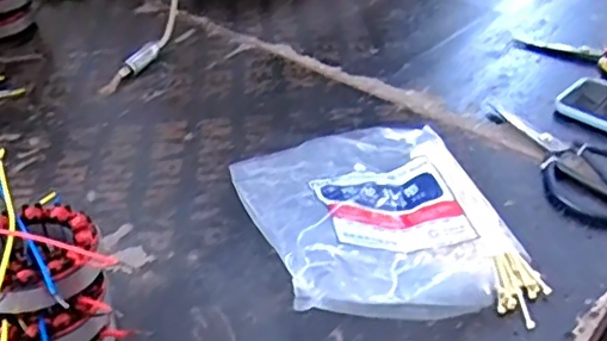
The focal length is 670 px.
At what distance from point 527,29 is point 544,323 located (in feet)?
1.691

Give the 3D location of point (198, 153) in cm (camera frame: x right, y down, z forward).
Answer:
(-10.4, -1.7, 66.4)

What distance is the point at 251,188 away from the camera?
1.966 ft

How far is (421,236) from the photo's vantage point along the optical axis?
528 millimetres

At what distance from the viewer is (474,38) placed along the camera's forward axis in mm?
858

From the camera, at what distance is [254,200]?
577 millimetres

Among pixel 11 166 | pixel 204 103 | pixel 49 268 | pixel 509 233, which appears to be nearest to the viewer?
pixel 49 268

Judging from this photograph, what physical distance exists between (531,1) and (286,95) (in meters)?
0.423

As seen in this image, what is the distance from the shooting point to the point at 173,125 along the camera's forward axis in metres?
0.712

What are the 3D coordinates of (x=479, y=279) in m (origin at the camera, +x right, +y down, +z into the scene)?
(0.132, 0.082, 0.495)

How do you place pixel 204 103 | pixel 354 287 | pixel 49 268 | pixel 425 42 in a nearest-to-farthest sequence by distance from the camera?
1. pixel 49 268
2. pixel 354 287
3. pixel 204 103
4. pixel 425 42

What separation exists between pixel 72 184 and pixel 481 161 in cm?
39.0

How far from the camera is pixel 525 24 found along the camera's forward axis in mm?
893

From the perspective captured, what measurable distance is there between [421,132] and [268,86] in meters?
0.193

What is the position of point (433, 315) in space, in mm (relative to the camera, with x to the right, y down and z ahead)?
(90, 100, 459)

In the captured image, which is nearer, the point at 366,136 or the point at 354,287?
the point at 354,287

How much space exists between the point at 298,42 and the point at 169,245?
1.226 feet

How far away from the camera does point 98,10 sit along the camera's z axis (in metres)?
0.949

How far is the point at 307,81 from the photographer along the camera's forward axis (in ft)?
2.514

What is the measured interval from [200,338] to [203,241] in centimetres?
10.3

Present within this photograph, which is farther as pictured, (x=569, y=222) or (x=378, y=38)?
(x=378, y=38)

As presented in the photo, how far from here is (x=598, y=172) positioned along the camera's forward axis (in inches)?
23.93

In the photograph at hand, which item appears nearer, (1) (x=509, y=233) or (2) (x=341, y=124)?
(1) (x=509, y=233)
